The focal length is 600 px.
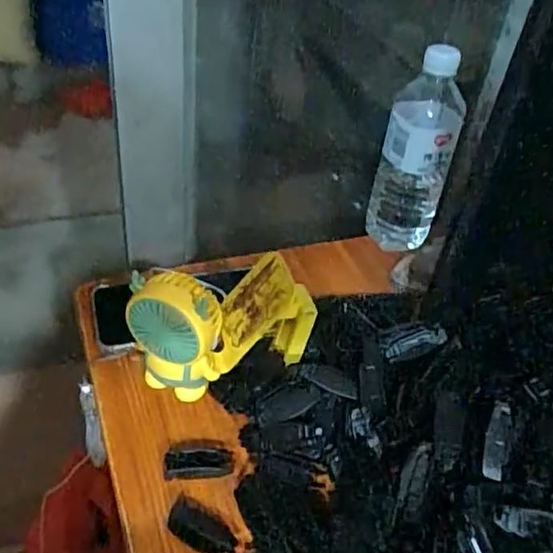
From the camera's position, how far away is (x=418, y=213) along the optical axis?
0.633 meters

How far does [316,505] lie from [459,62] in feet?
1.343

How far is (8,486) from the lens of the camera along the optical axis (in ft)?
3.381

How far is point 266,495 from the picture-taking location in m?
0.402

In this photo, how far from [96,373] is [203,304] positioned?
0.139 m

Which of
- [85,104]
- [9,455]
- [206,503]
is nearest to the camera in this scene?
[206,503]

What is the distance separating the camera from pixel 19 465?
1059 millimetres

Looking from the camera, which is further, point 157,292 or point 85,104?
point 85,104

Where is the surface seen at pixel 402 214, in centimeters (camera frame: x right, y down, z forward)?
(13.5, -6.6, 63.6)

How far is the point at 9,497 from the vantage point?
1.025 metres

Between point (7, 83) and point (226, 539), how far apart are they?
6.898 feet

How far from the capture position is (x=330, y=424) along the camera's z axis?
0.414 meters

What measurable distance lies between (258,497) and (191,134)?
16.63 inches

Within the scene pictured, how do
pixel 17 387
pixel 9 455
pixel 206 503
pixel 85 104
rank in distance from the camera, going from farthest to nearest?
pixel 85 104 → pixel 17 387 → pixel 9 455 → pixel 206 503

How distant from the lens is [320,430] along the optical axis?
1.354ft

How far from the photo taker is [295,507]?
394mm

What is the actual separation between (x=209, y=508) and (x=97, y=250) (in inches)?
45.85

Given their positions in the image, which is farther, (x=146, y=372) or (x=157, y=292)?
(x=146, y=372)

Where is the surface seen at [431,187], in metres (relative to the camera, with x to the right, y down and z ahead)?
(0.160, -0.091, 0.614)

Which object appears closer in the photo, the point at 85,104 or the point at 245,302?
the point at 245,302

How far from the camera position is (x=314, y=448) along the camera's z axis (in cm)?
40.9

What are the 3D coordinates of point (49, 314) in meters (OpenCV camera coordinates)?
(-0.523, 0.086, 1.366)

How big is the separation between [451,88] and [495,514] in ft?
1.290
